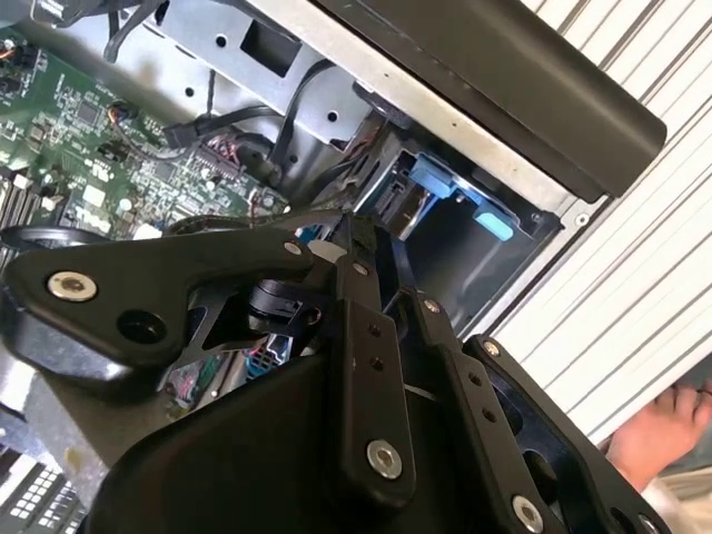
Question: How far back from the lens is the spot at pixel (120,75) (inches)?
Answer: 11.5 inches.

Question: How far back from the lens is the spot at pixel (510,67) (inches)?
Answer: 5.5 inches.

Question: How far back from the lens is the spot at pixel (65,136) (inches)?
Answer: 11.6 inches.

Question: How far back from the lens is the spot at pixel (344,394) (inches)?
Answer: 2.8 inches.

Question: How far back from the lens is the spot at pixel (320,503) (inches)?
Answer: 2.4 inches.

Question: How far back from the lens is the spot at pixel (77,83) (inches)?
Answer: 11.1 inches.

